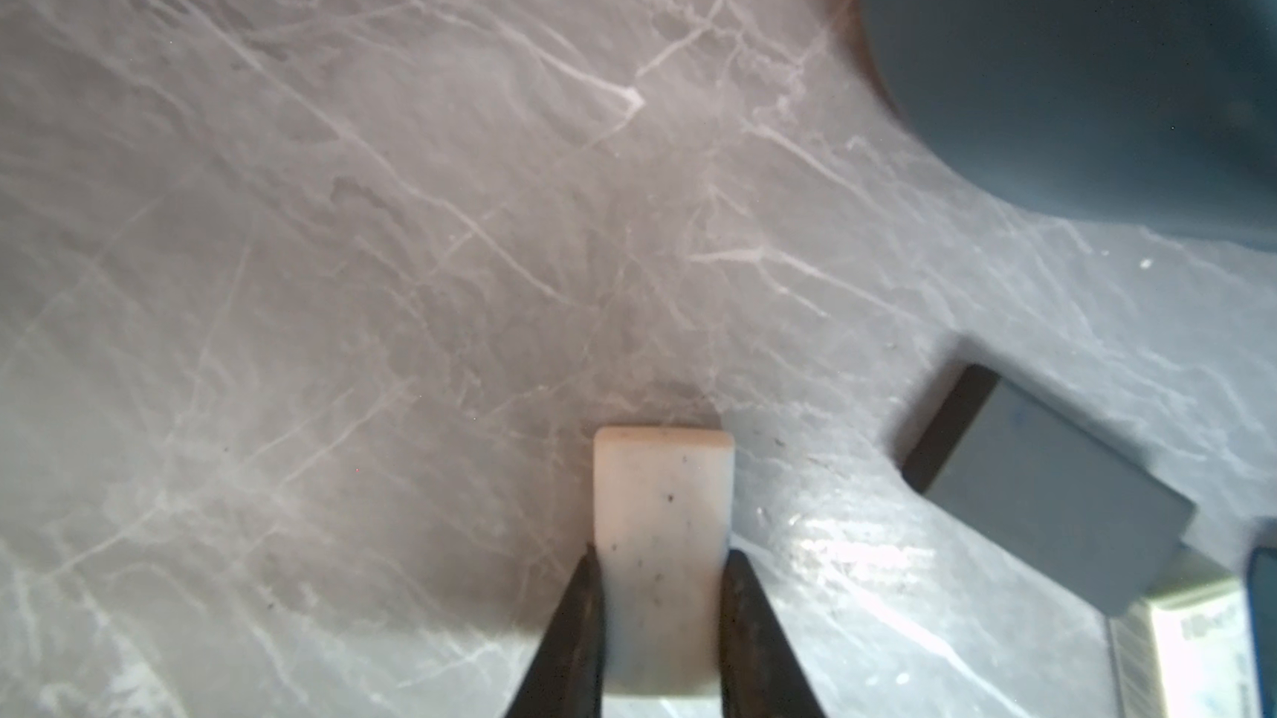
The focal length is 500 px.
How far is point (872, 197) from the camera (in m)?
0.092
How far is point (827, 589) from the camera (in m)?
0.101
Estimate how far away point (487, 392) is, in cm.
9.5
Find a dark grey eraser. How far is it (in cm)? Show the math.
Location: (1006, 463)
Opposite edges: (1011, 552), (1088, 432)
Size in pixels = √((1088 - 1011)² + (552 - 432)²) = 143 px
True size ≈ 2.4 cm
Depth = focal length · true size / size in pixels = 500 · 2.4 / 143 = 8.4 cm
